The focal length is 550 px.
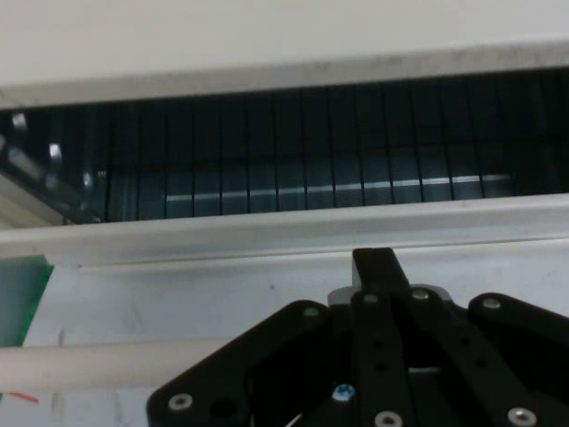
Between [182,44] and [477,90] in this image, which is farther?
[477,90]

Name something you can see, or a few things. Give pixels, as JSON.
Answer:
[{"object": "pale handle bar", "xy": [80, 365]}]

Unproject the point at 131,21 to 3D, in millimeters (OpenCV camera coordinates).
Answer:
(-54, -68, 199)

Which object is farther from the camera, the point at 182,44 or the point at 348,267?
the point at 348,267

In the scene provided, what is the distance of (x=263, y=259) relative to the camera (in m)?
0.503

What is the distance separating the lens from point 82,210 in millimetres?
424

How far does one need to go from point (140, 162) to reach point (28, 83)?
0.988ft

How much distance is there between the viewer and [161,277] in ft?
1.663

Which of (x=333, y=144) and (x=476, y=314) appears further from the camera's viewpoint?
(x=333, y=144)

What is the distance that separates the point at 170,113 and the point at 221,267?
0.492 ft

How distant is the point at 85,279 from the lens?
0.514m

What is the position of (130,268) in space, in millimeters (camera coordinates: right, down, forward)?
(-142, 51, 513)

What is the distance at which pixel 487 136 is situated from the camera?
1.555 ft

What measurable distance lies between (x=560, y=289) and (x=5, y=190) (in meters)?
0.424

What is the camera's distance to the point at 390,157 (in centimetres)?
48.0

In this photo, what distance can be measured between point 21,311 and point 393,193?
1.192 ft

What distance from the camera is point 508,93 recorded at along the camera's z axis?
0.471 metres

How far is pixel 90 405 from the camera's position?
476 millimetres
